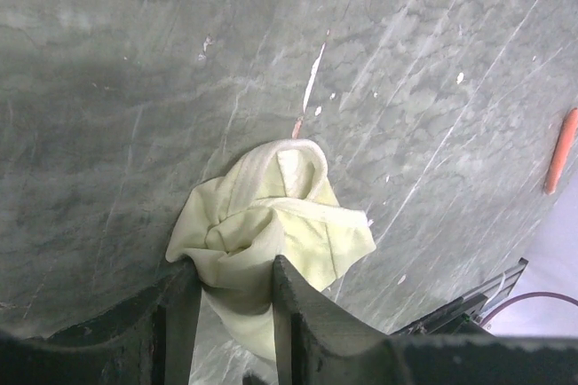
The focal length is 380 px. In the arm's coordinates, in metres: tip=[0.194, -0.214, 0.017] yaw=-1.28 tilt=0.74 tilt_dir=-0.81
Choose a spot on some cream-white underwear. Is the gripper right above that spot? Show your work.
Cream-white underwear: pixel (273, 221)
Spot straight below the gripper: (233, 260)
Error right in the picture: about 0.012 m
Error up in the picture: about 0.018 m
Picture right, in the arm's axes = (cos(yaw), sin(yaw)) = (cos(-1.28), sin(-1.28)) = (0.287, -0.958)
Picture up, in the arm's axes = (-sin(yaw), cos(yaw)) = (0.958, 0.287)
Move = error right * picture right + error up * picture up = 0.012 * (0.287, -0.958) + 0.018 * (0.958, 0.287) = (0.021, -0.006) m
New position = tip + move = (0.194, -0.214) + (0.021, -0.006) = (0.215, -0.220) m
Length of the move = sqrt(0.021^2 + (-0.006)^2) = 0.022 m
Lined up (within 0.02 m)? 0.022 >= 0.02, so no
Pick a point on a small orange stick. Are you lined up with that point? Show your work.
Small orange stick: pixel (562, 151)
Spot straight below the gripper: (233, 260)
Error right in the picture: about 0.430 m
Error up in the picture: about -0.065 m (measured in the arm's xy plane; from this camera angle, the point appears above the landing spot)
Picture right, in the arm's axes = (cos(yaw), sin(yaw)) = (cos(-1.28), sin(-1.28)) = (0.287, -0.958)
Picture up, in the arm's axes = (-sin(yaw), cos(yaw)) = (0.958, 0.287)
Move = error right * picture right + error up * picture up = 0.430 * (0.287, -0.958) + (-0.065) * (0.958, 0.287) = (0.061, -0.431) m
New position = tip + move = (0.194, -0.214) + (0.061, -0.431) = (0.255, -0.645) m
Length of the move = sqrt(0.061^2 + (-0.431)^2) = 0.435 m
Lined up (within 0.02 m)? 0.435 >= 0.02, so no
